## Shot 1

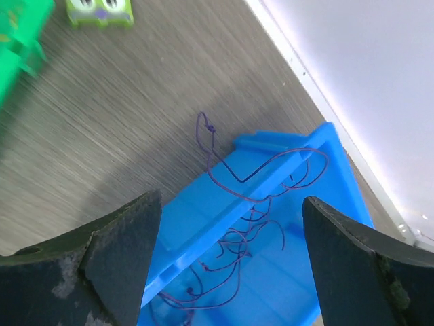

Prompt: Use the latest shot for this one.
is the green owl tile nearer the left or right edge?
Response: left

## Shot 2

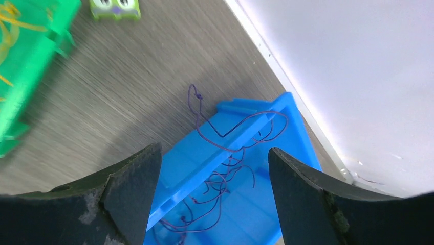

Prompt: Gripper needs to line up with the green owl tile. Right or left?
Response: left

